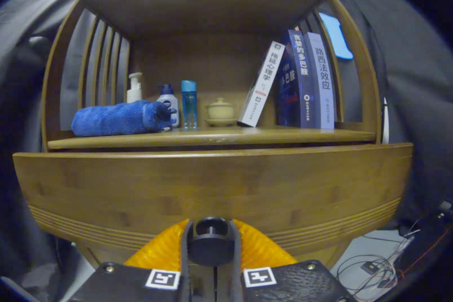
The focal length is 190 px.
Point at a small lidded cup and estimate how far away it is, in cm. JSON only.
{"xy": [220, 110], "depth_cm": 45.0}
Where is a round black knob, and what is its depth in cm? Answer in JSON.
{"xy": [211, 248], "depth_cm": 11.5}
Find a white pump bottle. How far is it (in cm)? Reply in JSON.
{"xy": [135, 87], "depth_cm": 46.7}
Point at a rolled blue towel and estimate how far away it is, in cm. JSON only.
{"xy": [119, 118], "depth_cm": 26.9}
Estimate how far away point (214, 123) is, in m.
0.46
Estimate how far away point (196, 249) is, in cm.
11.5
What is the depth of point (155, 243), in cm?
10.6
